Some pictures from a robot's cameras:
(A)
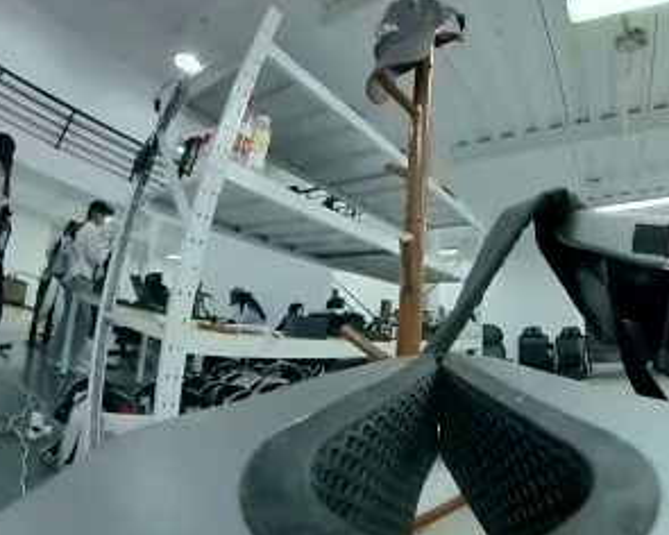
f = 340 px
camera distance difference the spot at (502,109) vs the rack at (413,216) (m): 1.92
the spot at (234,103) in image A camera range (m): 0.85
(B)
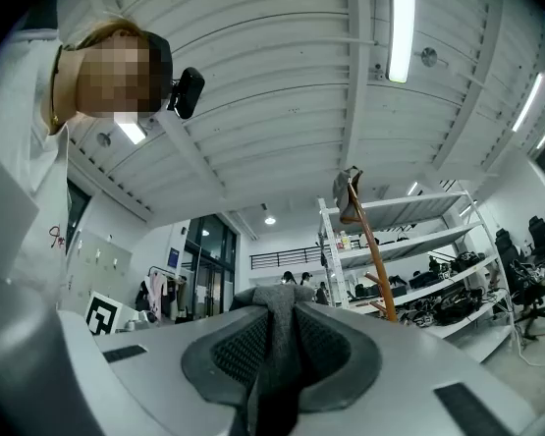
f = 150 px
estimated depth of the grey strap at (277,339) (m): 0.08
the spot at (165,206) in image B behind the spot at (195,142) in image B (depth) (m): 0.97
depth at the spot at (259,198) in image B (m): 2.25
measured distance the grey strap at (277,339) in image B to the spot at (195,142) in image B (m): 2.13
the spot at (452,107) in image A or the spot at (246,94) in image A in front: spot at (246,94) in image A
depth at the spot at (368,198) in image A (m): 2.04
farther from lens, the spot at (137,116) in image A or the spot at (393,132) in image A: spot at (137,116) in image A
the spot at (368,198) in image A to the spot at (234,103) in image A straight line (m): 1.28
